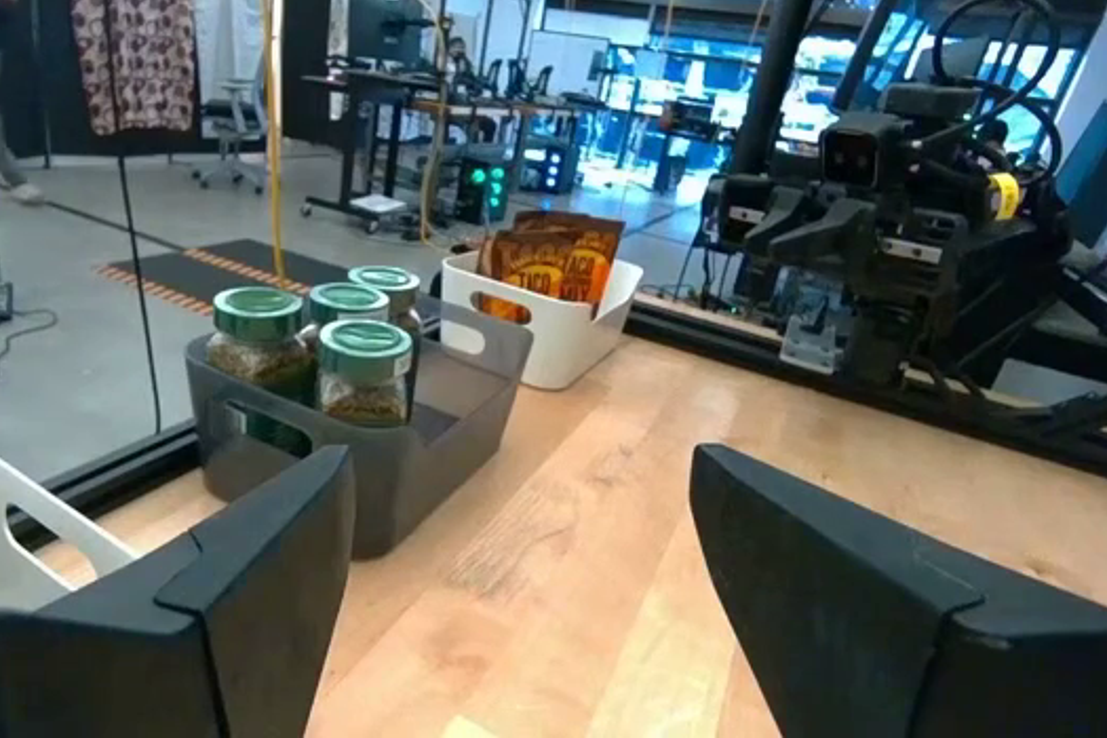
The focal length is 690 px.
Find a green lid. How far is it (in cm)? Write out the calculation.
Pixel: (260, 317)
Edges: (216, 314), (300, 314)
Apparent size = 300 - 216 = 84 px
Real size: about 4.1 cm
Depth = focal length * real size / apparent size = 690 * 4.1 / 84 = 33.7 cm
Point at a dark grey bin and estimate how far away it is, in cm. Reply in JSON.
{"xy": [418, 460], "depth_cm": 34.6}
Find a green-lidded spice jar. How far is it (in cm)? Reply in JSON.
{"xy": [391, 281], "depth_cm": 41.3}
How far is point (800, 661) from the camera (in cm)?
7.7
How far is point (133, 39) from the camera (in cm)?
509.5
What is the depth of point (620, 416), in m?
0.55
